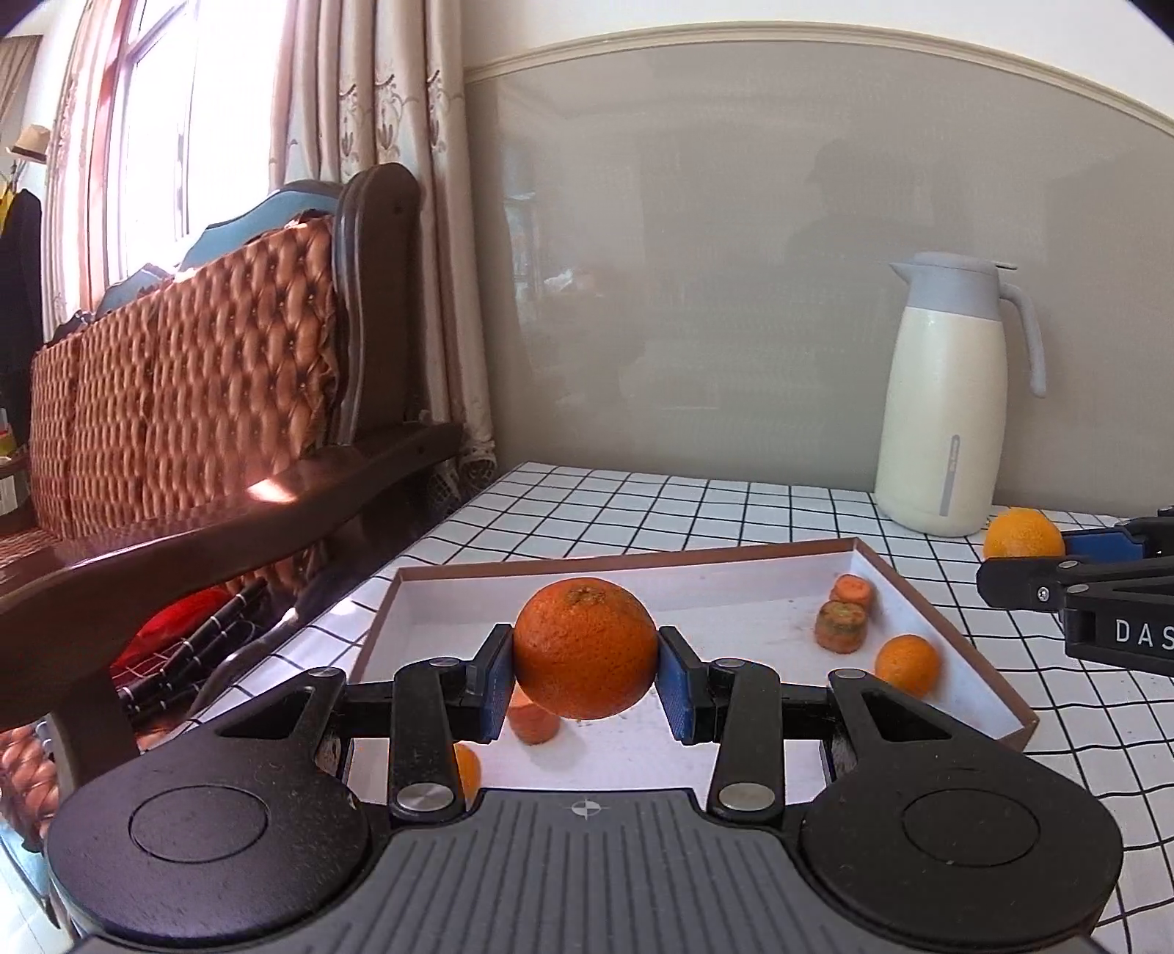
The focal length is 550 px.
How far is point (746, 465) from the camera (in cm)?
64.6
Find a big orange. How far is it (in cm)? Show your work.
Position in the image: (585, 637)
Edges: (586, 577), (586, 718)
Span in pixels = 718 − 577 = 141 px
Physical span ≈ 3.7 cm
Distance from the camera = focal length × physical span / span in pixels = 550 × 3.7 / 141 = 14.4 cm
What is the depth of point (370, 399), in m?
0.58
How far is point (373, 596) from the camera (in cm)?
40.9
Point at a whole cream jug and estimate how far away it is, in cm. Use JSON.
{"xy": [947, 379], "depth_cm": 41.4}
